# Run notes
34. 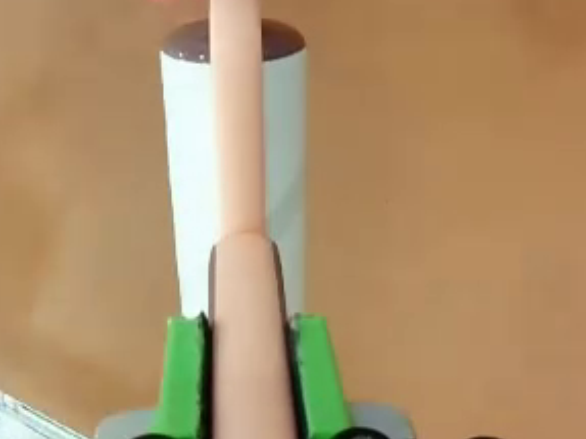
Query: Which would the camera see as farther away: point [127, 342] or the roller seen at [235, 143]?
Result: Point [127, 342] is farther.
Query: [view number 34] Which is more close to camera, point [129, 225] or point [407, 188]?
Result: point [407, 188]
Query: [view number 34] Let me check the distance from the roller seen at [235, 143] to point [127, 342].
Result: I get 47.9 centimeters.
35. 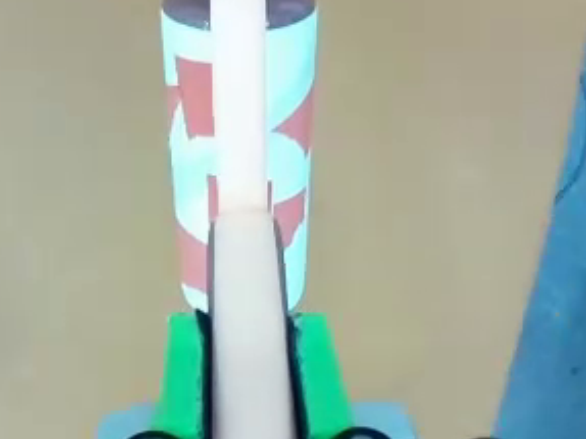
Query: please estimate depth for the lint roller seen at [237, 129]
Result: Somewhere near 16.4 centimeters.
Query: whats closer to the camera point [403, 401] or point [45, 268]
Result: That's point [45, 268].
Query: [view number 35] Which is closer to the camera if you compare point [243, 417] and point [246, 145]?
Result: Point [243, 417], I think.
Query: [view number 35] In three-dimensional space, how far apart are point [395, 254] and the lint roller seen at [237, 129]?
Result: 34.0 centimeters
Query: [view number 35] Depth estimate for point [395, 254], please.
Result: I'd estimate 49.1 centimeters.
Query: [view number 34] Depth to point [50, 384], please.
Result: It's about 70.7 centimeters away.
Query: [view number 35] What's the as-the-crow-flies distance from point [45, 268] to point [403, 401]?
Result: Roughly 27.7 centimeters.
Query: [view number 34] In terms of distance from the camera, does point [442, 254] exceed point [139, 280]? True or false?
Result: False.
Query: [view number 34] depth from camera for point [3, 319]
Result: Point [3, 319] sits about 73.3 centimeters away.
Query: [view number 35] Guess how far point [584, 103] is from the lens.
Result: It's 139.3 centimeters away.
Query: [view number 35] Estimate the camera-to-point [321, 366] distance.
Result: Roughly 13.1 centimeters from the viewpoint.
